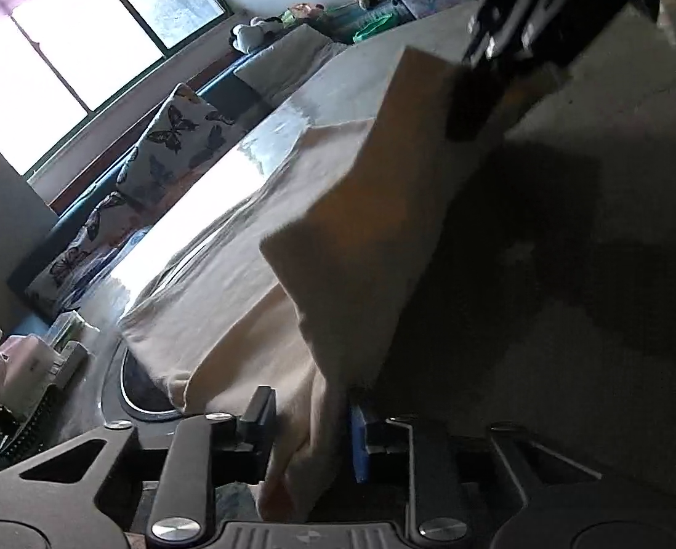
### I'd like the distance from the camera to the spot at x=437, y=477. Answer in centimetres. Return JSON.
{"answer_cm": 7.7}

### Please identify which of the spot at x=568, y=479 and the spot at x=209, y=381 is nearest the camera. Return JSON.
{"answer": "spot at x=568, y=479"}

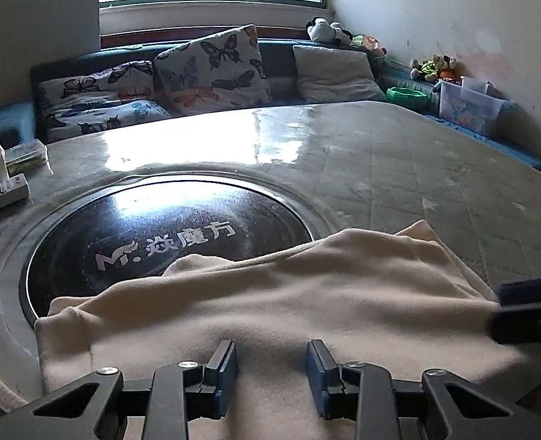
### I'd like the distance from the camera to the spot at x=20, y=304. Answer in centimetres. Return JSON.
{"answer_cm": 21.1}

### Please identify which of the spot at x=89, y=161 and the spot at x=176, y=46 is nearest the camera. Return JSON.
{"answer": "spot at x=89, y=161"}

